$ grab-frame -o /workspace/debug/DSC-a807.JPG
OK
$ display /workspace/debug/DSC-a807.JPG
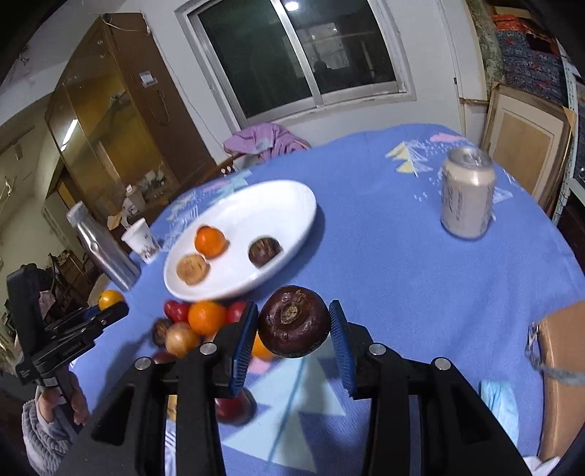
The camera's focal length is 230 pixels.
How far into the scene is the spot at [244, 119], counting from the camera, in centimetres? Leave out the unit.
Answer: 135.2
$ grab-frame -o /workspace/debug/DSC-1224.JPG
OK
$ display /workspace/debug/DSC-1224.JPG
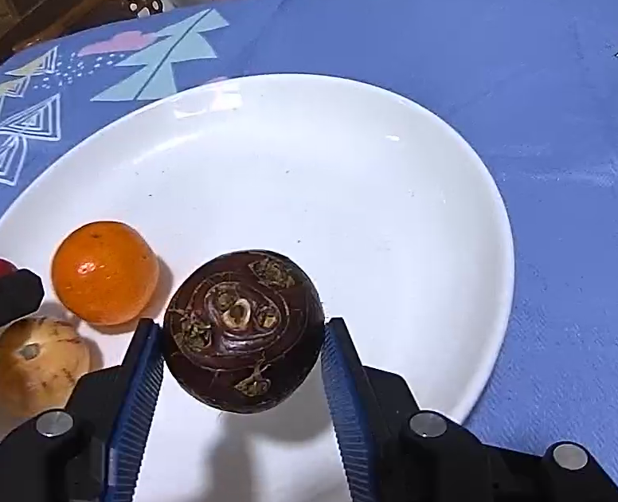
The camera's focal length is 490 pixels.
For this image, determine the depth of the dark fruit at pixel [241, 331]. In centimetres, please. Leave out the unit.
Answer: 11.0
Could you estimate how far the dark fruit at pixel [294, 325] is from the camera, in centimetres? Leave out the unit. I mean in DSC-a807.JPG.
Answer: 11.3
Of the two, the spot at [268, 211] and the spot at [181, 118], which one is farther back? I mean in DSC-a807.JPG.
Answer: spot at [181, 118]
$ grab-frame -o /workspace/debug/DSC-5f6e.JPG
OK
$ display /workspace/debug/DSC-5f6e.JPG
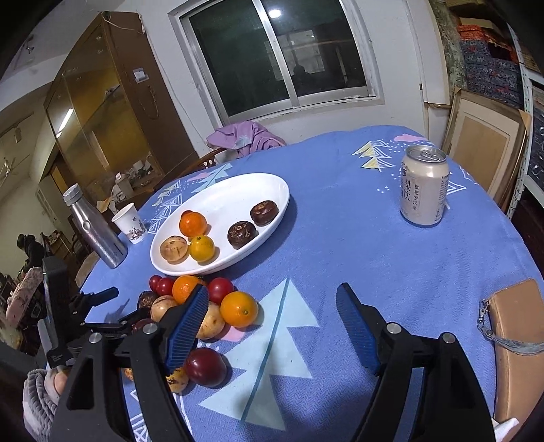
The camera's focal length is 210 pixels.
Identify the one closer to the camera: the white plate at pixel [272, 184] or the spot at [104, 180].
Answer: white plate at pixel [272, 184]
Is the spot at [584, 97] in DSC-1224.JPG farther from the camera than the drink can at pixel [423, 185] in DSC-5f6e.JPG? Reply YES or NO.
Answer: YES
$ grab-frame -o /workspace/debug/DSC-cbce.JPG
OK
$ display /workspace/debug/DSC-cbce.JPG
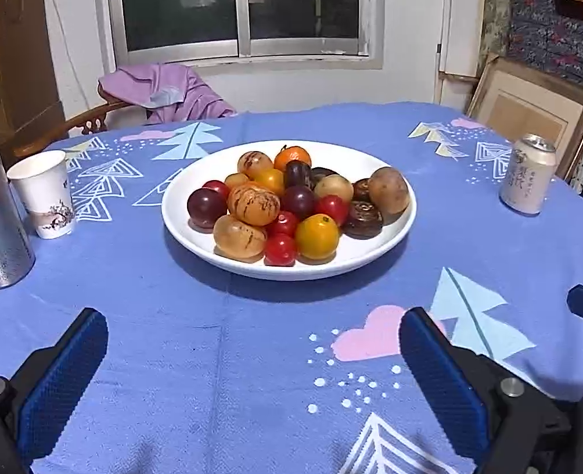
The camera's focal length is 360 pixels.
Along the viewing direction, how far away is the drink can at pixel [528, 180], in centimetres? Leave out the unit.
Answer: 36.6
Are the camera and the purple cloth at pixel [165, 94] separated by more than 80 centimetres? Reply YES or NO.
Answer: YES
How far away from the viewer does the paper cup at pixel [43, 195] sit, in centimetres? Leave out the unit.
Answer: 30.6
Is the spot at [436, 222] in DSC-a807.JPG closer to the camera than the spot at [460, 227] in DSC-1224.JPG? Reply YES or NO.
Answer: NO
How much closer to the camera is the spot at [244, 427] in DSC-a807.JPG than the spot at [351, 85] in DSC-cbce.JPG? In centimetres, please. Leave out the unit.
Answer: 127.2
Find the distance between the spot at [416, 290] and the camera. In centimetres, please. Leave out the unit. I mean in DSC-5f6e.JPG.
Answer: 16.7
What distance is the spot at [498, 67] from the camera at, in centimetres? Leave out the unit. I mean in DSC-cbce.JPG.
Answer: 126.5
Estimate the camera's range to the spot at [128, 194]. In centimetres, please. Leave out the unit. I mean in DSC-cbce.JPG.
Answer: 41.5
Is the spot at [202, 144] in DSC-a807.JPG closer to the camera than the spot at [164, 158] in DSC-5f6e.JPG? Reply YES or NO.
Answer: NO
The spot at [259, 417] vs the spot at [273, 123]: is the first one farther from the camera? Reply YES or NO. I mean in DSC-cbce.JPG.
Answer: NO
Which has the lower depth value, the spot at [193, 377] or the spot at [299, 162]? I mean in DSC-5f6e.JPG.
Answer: spot at [193, 377]
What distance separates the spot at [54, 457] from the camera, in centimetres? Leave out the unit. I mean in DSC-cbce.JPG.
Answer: 15.5
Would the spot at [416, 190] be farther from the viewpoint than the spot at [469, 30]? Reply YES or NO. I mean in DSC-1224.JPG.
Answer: NO
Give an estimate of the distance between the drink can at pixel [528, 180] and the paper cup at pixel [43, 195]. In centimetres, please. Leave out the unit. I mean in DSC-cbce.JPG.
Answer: 55.5
